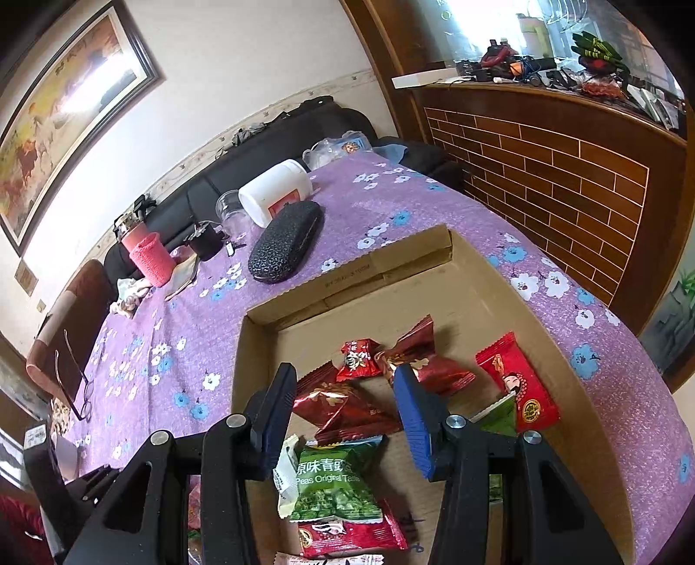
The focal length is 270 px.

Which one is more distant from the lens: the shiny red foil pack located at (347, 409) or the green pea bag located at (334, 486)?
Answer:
shiny red foil pack
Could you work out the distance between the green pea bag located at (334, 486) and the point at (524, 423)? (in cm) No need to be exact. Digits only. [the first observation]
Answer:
11
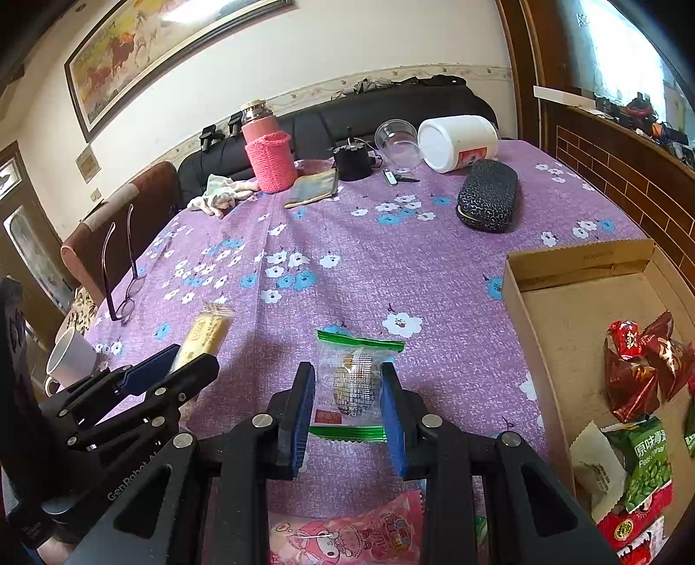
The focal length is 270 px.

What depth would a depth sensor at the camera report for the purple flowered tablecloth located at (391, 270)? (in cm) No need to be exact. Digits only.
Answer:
23
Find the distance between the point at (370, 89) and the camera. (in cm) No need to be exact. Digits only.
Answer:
110
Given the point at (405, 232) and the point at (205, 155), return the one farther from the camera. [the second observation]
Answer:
point at (205, 155)
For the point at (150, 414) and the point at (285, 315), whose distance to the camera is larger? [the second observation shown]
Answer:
point at (285, 315)
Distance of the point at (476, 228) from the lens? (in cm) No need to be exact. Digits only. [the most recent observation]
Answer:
24
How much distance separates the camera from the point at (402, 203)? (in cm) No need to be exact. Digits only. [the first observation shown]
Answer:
31
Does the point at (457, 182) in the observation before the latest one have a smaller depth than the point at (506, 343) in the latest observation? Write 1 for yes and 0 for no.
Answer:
0
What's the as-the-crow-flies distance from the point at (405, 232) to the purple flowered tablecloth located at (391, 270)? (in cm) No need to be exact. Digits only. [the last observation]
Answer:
6
